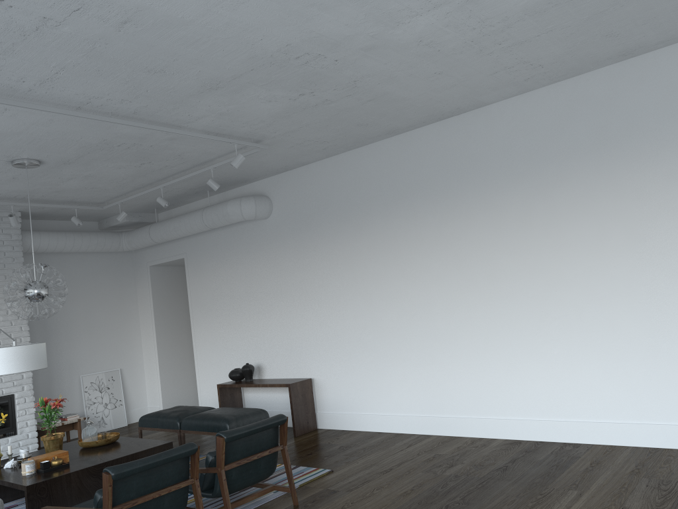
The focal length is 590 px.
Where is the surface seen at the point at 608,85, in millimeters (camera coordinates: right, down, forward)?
(2312, -1449, 5031)

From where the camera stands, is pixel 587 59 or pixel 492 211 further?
pixel 492 211

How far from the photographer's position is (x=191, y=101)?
4676mm

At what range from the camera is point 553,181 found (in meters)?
5.34

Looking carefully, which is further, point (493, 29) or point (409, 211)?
point (409, 211)

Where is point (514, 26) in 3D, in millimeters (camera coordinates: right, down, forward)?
(1203, -1562, 4032)

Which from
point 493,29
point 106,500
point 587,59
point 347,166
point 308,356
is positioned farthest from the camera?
point 308,356

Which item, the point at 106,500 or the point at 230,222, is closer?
the point at 106,500

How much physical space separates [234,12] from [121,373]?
7.30m

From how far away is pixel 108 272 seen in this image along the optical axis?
9343mm

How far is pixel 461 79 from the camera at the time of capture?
492cm

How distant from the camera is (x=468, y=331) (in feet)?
19.4

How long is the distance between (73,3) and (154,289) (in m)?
6.85

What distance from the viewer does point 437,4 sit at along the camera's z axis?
11.8 feet

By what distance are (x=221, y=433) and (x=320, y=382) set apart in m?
3.13

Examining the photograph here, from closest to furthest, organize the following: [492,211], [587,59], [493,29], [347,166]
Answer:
[493,29], [587,59], [492,211], [347,166]

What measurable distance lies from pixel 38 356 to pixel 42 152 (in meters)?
2.05

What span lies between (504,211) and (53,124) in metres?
4.07

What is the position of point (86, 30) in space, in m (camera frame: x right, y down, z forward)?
(-1.45, -1.29, 3.38)

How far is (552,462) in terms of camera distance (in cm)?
478

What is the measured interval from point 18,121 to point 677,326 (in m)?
5.52

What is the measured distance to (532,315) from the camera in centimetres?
548

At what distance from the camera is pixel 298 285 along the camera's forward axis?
737cm
